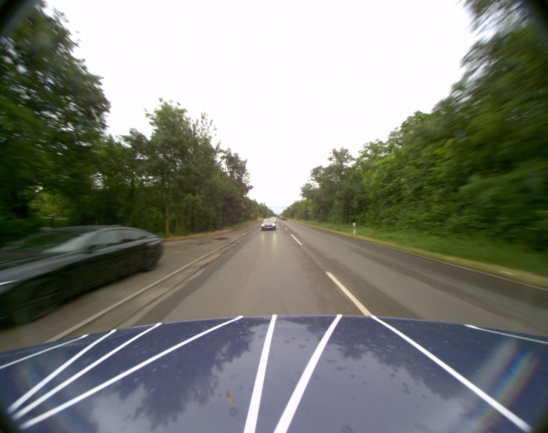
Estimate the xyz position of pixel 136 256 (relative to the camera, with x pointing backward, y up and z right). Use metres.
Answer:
(-5.24, -1.04, -3.77)

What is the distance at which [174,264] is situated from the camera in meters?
7.20

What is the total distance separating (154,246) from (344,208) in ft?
75.4

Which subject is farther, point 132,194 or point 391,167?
point 132,194

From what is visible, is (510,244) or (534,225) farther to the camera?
(510,244)

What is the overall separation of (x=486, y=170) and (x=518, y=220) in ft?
14.0

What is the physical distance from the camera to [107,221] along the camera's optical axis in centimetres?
1997

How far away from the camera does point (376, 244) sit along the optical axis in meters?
11.2

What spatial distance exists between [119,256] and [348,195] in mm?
21650

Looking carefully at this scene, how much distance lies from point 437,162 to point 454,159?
263 cm

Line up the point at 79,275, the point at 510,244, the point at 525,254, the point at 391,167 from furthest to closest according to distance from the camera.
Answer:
the point at 391,167
the point at 510,244
the point at 525,254
the point at 79,275

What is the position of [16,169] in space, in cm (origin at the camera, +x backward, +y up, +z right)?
(-869, 224, -1167)

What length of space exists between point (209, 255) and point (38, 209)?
2345 cm

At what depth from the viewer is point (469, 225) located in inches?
364

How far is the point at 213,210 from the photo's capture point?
1919 cm

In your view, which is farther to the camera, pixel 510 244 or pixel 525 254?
pixel 510 244

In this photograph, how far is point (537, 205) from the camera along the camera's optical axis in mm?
6586

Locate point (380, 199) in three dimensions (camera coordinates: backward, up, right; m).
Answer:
(-20.36, 2.05, 11.19)

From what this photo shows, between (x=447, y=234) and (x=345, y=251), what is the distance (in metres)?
5.90

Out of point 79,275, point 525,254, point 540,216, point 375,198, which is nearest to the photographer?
point 79,275

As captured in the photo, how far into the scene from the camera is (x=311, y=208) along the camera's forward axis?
4629cm

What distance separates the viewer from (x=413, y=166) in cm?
1561

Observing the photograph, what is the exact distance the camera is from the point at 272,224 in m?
23.2
